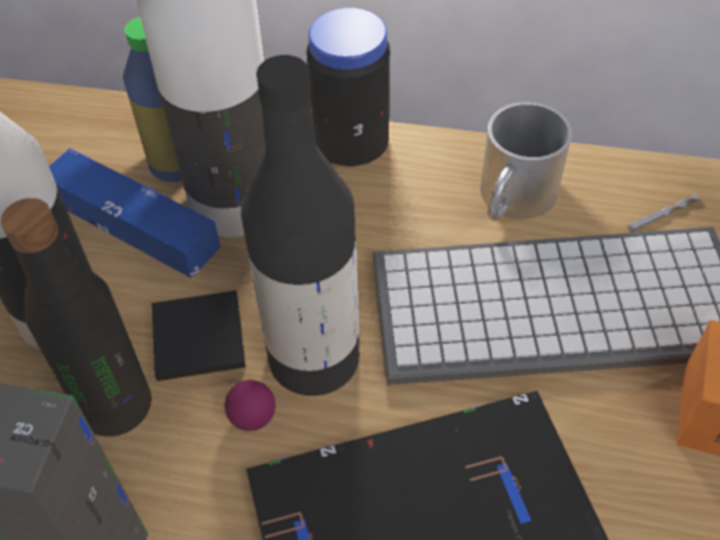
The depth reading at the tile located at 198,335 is 75 cm.
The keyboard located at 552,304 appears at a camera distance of 75 cm.
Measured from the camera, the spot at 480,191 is 85 cm away.
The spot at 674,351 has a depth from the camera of 73 cm.
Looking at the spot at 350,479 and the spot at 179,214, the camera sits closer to the spot at 350,479.
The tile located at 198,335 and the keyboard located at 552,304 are 30 cm apart.
